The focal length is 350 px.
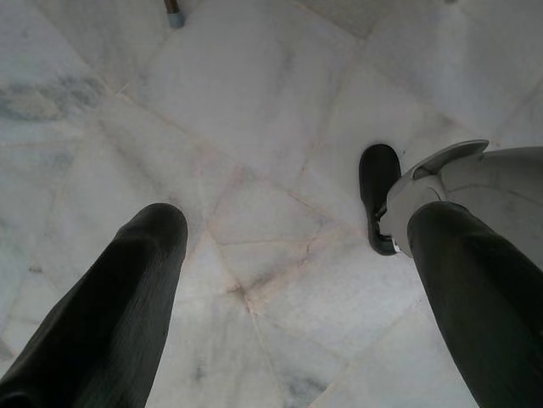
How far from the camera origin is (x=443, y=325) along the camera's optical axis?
0.279ft

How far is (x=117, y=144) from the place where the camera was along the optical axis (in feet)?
2.081

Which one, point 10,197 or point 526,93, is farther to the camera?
point 10,197

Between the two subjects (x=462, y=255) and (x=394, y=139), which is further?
(x=394, y=139)

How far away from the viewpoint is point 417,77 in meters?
0.557

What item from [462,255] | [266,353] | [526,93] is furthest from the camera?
[266,353]

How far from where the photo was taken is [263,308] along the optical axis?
64.0cm

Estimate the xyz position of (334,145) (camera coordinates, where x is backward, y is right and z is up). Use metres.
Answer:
(-0.587, 0.100, 0.097)

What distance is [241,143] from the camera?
605mm

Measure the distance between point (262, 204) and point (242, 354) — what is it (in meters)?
0.293

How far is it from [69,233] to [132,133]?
0.794ft

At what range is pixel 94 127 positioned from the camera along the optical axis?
63.6cm

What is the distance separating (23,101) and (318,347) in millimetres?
719

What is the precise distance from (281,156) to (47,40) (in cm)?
47.5

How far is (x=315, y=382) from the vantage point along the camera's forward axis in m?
0.647

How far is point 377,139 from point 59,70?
58.5cm

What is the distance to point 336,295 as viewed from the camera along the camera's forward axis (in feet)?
2.030

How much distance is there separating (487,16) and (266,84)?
0.357 meters

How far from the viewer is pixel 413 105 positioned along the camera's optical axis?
56.4 centimetres

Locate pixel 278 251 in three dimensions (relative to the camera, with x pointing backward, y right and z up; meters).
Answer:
(-0.622, 0.006, -0.086)

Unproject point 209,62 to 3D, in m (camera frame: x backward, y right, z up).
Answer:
(-0.590, -0.112, 0.241)

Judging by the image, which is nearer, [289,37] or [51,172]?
[289,37]

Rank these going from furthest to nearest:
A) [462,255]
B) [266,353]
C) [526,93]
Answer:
1. [266,353]
2. [526,93]
3. [462,255]
